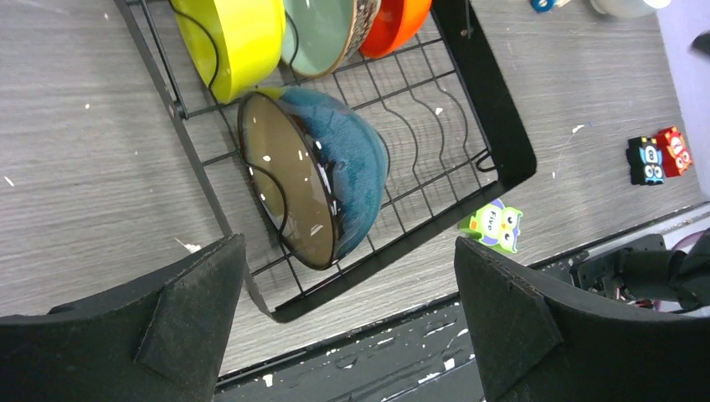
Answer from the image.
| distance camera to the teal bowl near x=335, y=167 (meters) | 0.19 |
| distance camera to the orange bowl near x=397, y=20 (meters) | 0.28 |
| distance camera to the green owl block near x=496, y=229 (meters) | 0.38 |
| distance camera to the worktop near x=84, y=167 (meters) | 0.25 |
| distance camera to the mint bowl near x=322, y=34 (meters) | 0.30 |
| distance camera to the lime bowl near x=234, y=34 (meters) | 0.21 |
